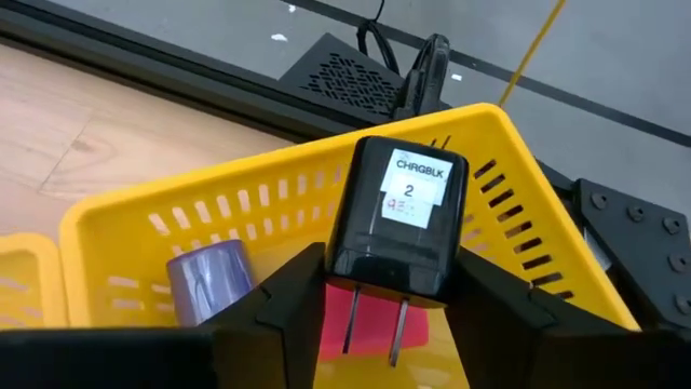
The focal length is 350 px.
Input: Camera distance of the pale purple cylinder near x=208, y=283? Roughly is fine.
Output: About 11 cm.
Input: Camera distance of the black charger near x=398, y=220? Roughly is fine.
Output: About 9 cm.
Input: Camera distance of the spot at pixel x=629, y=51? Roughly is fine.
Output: About 176 cm.
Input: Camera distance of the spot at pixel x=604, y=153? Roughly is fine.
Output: About 141 cm.
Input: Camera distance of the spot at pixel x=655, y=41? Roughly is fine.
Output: About 184 cm.
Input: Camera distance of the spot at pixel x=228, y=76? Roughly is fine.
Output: About 17 cm.
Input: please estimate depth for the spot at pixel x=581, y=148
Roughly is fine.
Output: About 140 cm.
